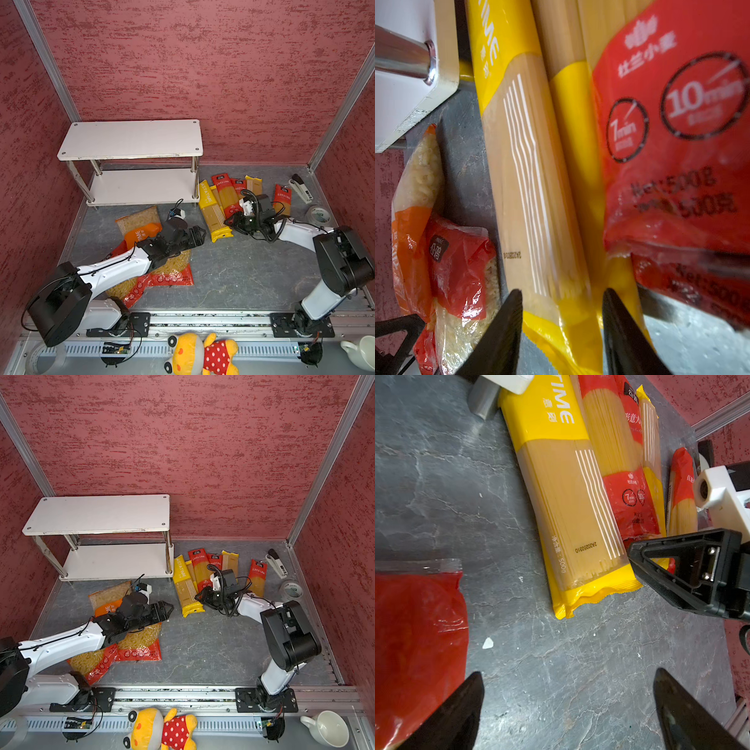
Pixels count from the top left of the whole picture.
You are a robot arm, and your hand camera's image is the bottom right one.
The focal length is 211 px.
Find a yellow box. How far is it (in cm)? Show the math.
Location: (573, 511)
Edges: (531, 503), (602, 479)
Span in the image = sqrt((602 - 531)^2 + (503 - 479)^2) = 75 px
Actual span ≈ 7.7 cm
Distance from the camera = focal length * actual span / span in the image = 211 * 7.7 / 75 = 21.7 cm
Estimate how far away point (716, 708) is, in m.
0.437
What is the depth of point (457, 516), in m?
0.175
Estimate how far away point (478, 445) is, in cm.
19.6
